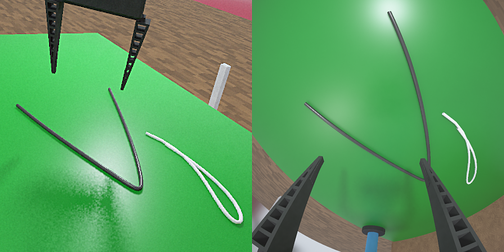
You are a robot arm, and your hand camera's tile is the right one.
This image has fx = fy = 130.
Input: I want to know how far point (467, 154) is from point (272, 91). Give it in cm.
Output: 43.8 cm.
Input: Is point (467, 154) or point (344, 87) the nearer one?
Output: Point (344, 87).
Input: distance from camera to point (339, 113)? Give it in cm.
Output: 21.4 cm.
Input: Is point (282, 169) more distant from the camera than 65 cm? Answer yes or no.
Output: No.
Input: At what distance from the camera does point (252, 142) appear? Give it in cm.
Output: 114.6 cm.
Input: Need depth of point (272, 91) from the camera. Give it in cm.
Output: 20.6 cm.
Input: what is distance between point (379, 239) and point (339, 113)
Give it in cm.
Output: 277.0 cm.
